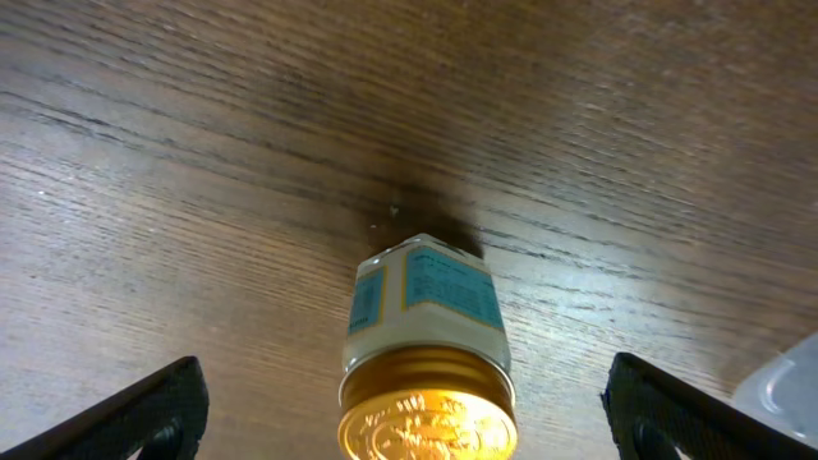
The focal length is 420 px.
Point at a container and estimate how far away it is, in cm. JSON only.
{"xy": [427, 387], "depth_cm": 8.0}
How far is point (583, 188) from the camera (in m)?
0.115
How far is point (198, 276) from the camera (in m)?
0.132
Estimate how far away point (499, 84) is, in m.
0.100
